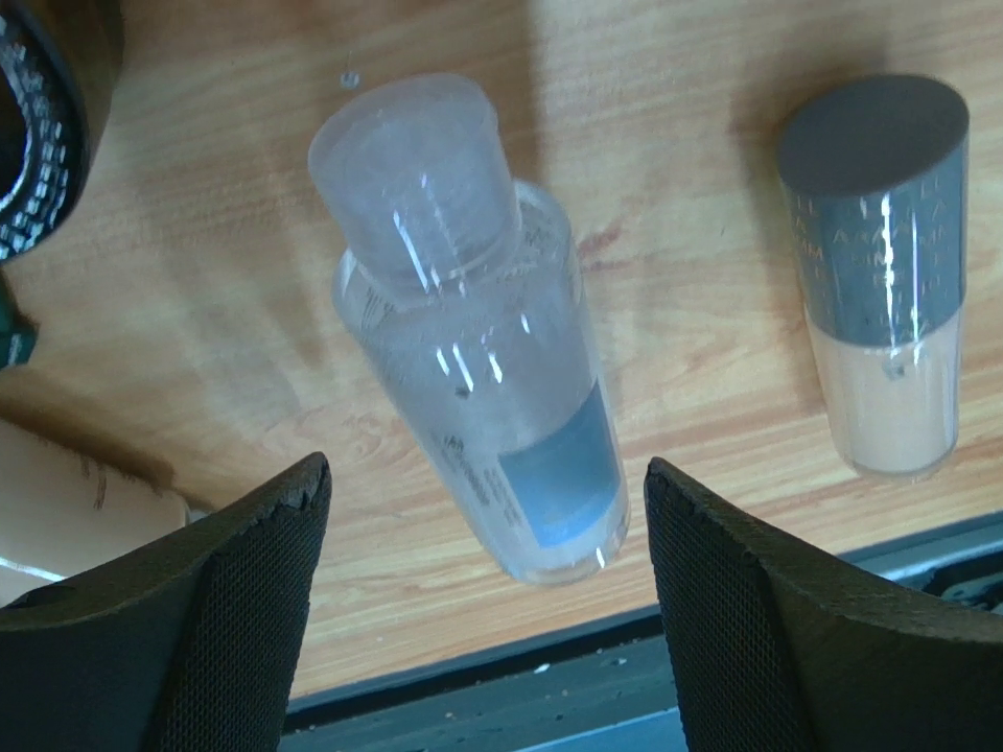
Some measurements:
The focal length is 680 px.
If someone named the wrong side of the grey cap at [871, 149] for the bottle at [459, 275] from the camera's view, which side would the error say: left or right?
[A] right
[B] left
[A] right
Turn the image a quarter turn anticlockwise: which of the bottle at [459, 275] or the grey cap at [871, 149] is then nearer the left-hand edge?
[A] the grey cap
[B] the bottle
[A] the grey cap
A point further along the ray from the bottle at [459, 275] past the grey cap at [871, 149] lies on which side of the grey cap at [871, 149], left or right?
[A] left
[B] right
[B] right
